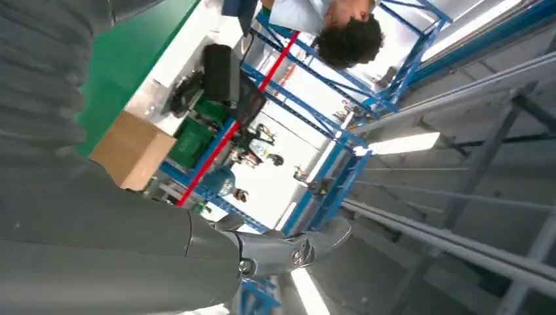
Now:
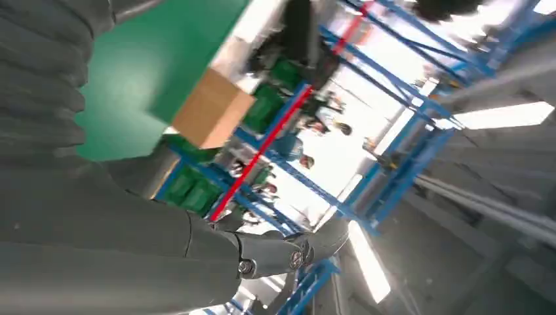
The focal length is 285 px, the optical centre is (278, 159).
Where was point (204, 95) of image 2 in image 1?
[119, 139]
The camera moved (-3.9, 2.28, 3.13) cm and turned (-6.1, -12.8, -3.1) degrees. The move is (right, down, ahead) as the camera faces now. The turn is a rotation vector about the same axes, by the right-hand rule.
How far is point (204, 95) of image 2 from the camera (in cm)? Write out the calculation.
In image 1: (119, 139)
Lens distortion: small
Without the rotation = (119, 139) rotated by (6.1, 12.8, 3.1) degrees = (195, 105)
Shift in y = 105 - 95 = 10 px
Pixels from centre = 105 - 159 = -54 px
Depth = (focal length · move down - pixels from centre · move ahead) / shift = (285 · 2.28 - (-54) · 3.13) / 10 = (649.8 - (-169.02)) / 10 = 818.82 / 10 = 81.9 cm
